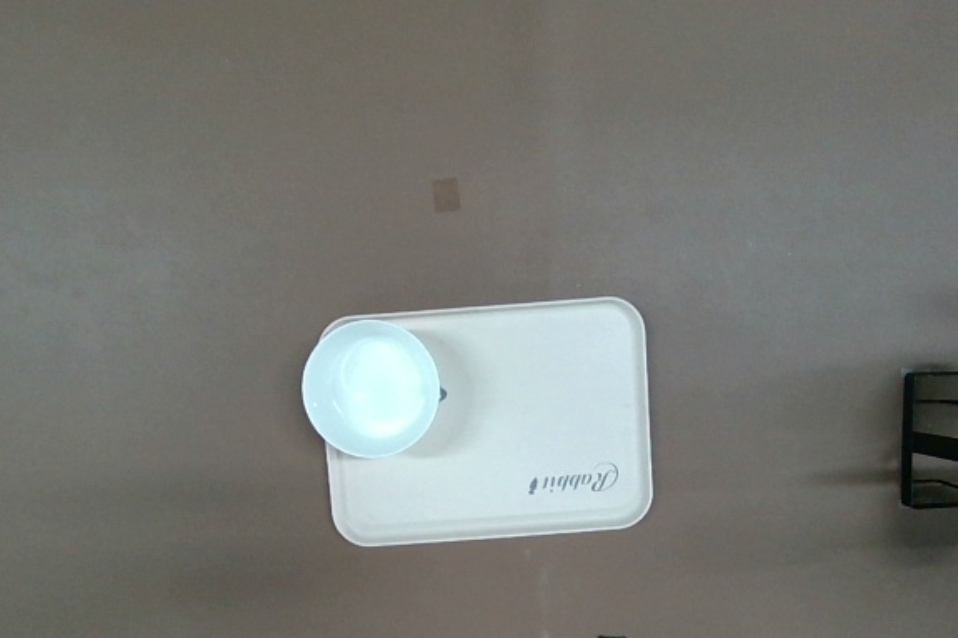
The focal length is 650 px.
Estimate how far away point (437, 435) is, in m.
0.614
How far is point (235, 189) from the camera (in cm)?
59.5
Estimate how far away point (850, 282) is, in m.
0.600
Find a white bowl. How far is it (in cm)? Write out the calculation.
Position in the image: (370, 378)
Opposite edges: (302, 388), (439, 388)
Size in the image = 439 − 302 = 137 px
Actual size ≈ 11.8 cm
Distance = focal length × actual size ÷ size in the image = 650 × 11.8 ÷ 137 = 56.0 cm
